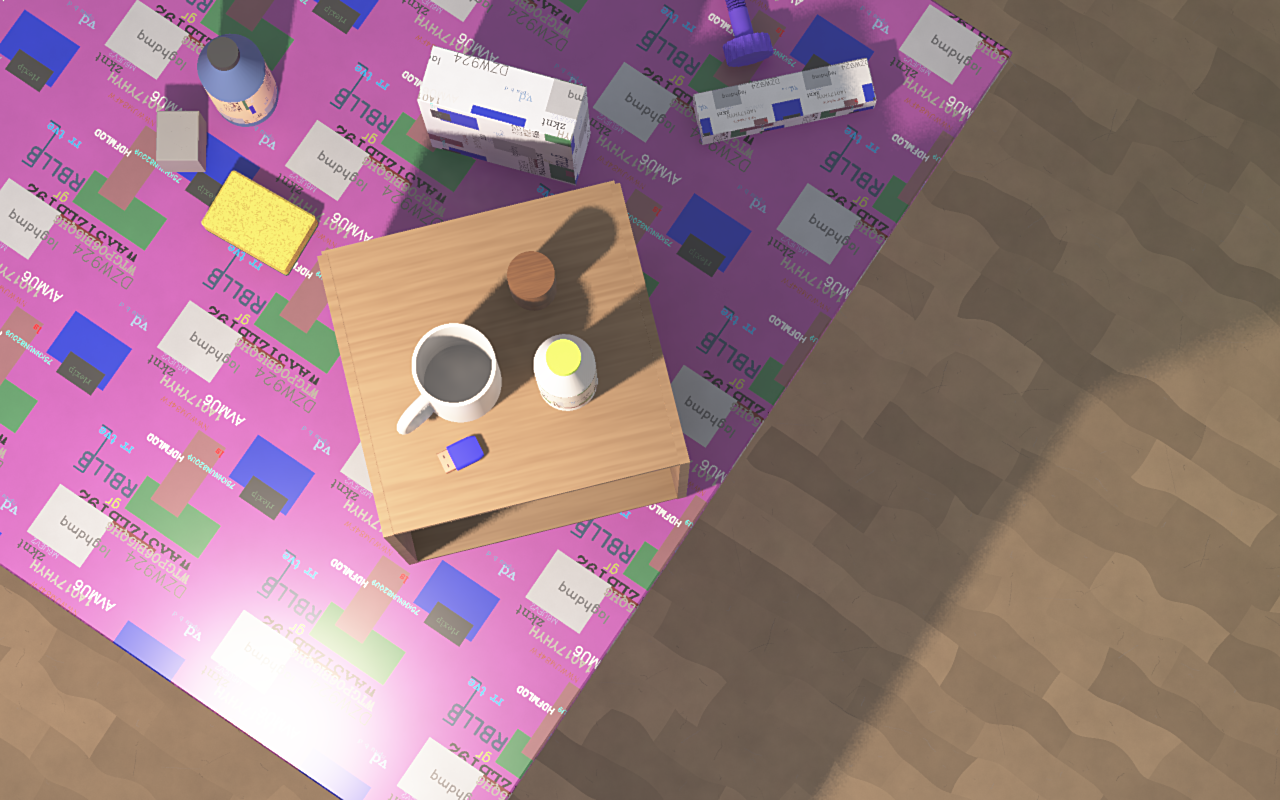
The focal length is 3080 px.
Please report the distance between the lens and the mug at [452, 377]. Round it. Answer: 2.8 m.
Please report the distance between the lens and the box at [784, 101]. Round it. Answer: 3.1 m.
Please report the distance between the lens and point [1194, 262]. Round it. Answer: 3.8 m.
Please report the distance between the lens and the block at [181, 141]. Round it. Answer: 3.0 m.
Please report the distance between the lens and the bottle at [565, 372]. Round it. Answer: 2.6 m.
